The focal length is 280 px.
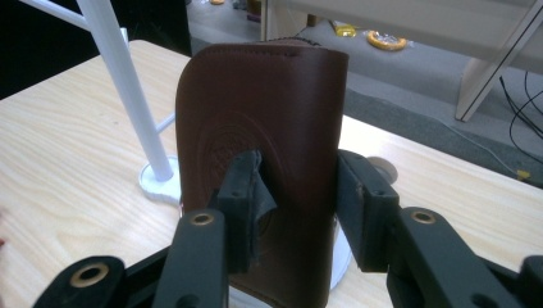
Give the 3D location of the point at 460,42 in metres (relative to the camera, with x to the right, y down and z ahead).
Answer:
(0.926, -0.541, 1.350)

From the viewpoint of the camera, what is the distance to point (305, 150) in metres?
0.089

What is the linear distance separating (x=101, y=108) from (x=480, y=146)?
66.02 inches

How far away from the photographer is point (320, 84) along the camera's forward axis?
0.086m

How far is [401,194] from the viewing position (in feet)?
1.148

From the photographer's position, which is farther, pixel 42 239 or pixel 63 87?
pixel 63 87

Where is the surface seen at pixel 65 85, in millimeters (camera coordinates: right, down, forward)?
(-344, -115, 464)

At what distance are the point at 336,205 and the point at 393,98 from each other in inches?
70.57

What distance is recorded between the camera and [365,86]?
1767mm

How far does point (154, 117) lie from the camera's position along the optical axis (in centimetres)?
42.2

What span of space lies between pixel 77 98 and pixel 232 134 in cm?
45.8

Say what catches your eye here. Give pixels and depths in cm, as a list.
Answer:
- brown leather case (269, 154): 9.4 cm

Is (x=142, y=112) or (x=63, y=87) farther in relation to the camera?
(x=63, y=87)

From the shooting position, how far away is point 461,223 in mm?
326

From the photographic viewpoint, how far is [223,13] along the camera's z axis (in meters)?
2.454

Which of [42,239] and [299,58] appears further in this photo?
[42,239]

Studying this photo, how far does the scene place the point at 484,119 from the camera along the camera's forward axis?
157.5 cm

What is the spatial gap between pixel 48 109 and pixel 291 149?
1.581ft
